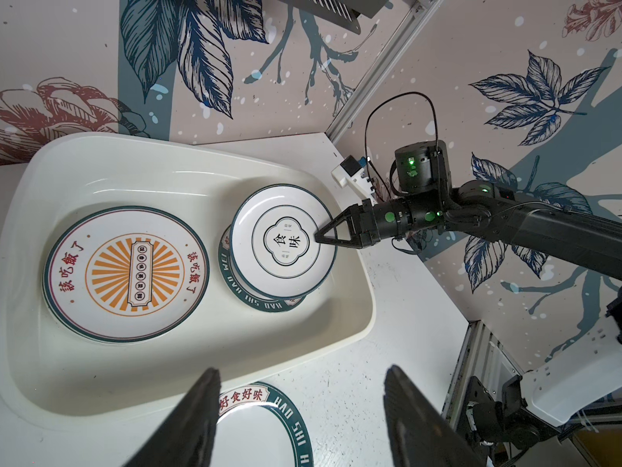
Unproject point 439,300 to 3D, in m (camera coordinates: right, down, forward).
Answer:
(0.357, 0.173, 0.750)

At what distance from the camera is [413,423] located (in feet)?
0.241

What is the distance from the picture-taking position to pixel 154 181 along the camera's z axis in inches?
16.31

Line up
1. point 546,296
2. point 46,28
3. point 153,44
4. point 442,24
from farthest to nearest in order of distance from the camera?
point 546,296
point 442,24
point 153,44
point 46,28

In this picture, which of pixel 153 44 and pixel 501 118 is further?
pixel 501 118

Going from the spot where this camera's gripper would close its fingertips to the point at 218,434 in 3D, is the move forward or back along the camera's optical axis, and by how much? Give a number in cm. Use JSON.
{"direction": "forward", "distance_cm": 22.4}

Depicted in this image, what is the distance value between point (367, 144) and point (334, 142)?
4.74 inches

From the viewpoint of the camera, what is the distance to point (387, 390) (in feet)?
0.306

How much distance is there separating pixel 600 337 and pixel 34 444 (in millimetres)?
689

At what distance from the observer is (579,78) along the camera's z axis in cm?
53.4

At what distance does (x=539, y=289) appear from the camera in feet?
2.282

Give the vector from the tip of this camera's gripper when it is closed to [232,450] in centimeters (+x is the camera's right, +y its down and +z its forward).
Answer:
(-9.2, 19.6, 22.5)

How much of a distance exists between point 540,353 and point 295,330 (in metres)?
0.729

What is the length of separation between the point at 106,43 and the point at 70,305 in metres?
0.309

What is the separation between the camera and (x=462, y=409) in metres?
0.573

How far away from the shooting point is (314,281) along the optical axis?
1.496 feet

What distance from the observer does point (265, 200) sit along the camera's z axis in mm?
447

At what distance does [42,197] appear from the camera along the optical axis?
0.289 meters

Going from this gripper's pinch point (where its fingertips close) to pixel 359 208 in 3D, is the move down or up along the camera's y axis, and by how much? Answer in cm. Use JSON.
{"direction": "up", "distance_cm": 8.7}

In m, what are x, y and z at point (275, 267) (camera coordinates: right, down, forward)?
(-0.060, 0.054, 0.442)

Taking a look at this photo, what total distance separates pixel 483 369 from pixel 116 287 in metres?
0.821

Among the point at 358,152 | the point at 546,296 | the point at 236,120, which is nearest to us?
the point at 236,120

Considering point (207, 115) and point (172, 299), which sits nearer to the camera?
point (172, 299)

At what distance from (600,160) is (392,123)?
1.490ft

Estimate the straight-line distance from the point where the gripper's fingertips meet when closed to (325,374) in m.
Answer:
0.390

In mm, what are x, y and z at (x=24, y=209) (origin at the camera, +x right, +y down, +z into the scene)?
(-293, -23, 256)
